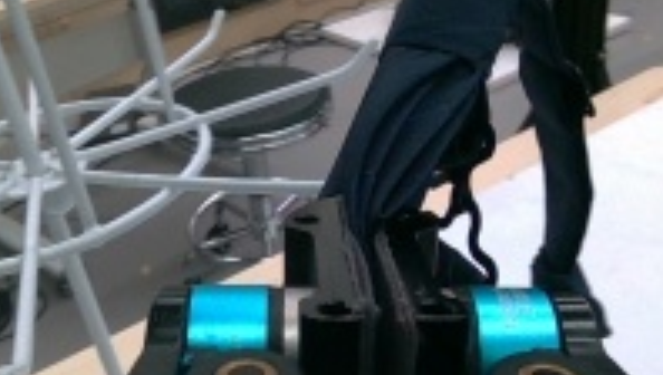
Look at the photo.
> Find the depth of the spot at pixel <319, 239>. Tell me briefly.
Looks like 0.10 metres.
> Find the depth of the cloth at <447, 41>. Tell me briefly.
Looks like 0.11 metres.
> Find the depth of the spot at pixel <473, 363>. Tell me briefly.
Looks like 0.08 metres.
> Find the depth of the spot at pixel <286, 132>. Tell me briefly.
Looks like 1.28 metres.
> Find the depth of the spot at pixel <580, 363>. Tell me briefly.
Looks like 0.07 metres.
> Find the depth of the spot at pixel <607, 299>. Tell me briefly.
Looks like 0.44 metres.
